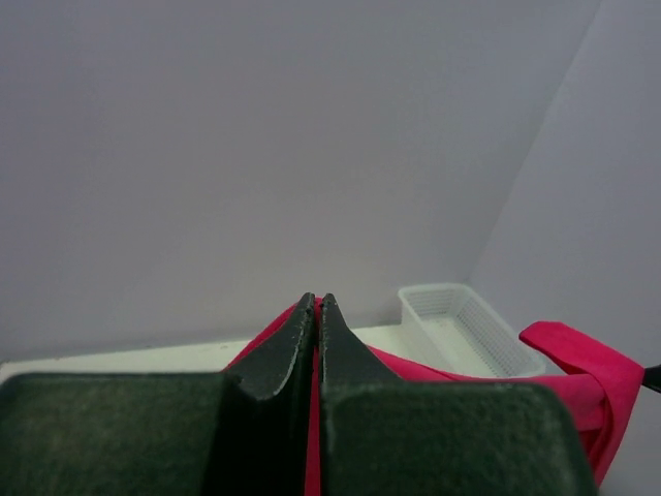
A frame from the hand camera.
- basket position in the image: column 465, row 331
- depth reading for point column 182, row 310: 88.0 cm
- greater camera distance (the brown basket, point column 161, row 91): not visible
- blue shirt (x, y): not in this picture
